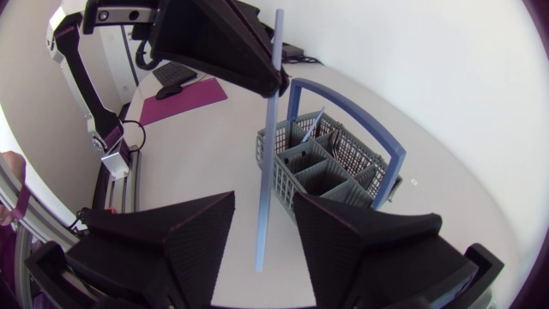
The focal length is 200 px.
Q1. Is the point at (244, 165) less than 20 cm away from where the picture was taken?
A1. No

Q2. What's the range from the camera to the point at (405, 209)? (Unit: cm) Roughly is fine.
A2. ~32 cm

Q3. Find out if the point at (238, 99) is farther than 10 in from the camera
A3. Yes

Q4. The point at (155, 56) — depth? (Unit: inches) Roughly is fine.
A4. ~4 in

